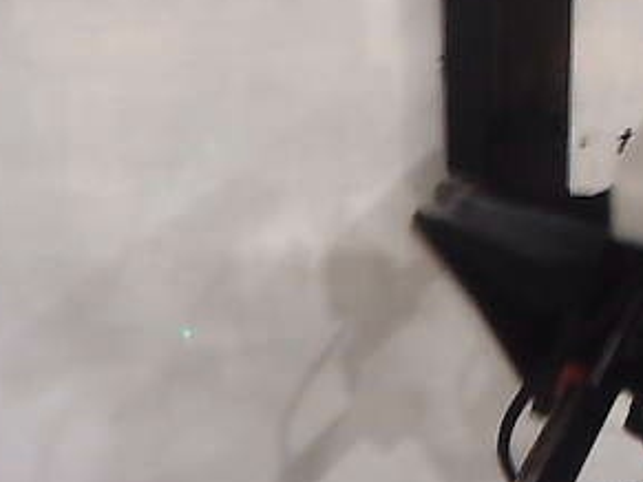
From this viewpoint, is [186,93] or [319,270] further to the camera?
[319,270]

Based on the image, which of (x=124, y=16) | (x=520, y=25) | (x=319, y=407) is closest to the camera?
(x=124, y=16)

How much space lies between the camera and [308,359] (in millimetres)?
432

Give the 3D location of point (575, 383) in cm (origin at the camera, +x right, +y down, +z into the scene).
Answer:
(8.2, 4.7, 32.2)

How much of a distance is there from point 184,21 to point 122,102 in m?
0.034

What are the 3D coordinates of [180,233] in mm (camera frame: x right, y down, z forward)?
(-50, -3, 378)

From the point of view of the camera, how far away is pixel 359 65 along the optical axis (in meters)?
0.391

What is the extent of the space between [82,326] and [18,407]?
34 millimetres

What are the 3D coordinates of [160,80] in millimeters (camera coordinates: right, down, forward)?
(-54, -55, 352)

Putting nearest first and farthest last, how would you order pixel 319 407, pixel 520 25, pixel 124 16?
pixel 124 16
pixel 520 25
pixel 319 407

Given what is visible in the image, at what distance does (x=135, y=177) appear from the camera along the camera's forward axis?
36.1 centimetres

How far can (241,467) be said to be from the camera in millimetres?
434

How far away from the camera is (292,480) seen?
0.452m

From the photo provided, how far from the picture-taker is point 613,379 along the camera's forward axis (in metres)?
0.320

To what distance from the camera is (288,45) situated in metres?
0.372

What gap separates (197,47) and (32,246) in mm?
85

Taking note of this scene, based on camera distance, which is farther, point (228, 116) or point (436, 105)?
point (436, 105)

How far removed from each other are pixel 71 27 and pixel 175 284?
10.3cm

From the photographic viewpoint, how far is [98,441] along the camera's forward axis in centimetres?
39.2

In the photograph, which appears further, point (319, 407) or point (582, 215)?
point (319, 407)

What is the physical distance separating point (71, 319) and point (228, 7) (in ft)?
0.396

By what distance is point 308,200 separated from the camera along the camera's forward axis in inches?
15.84

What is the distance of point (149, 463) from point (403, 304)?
122 millimetres
